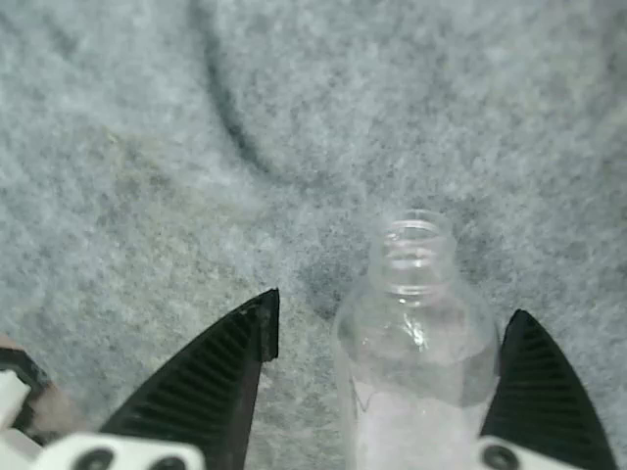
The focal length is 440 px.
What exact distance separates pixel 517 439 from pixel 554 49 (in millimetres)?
95

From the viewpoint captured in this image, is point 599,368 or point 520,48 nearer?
point 520,48

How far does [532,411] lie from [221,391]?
0.063m

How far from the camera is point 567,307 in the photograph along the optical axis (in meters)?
0.144

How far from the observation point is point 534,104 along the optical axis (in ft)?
0.396

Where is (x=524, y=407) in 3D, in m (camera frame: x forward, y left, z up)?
(0.088, -0.040, -0.034)

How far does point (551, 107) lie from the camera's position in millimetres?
120

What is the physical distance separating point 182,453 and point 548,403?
0.070 m

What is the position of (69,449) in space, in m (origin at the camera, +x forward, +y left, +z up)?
(0.072, 0.042, -0.035)

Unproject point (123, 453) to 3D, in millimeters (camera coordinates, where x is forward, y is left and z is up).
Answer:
(72, 32, -35)

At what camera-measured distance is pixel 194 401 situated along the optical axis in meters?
0.091

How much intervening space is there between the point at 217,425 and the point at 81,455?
0.078 feet

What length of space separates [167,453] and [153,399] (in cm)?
1.8

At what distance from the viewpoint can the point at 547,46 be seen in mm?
114

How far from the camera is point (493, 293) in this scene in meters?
0.146

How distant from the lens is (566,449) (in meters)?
0.078

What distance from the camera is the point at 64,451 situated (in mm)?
72

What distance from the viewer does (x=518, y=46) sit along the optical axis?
4.53 inches
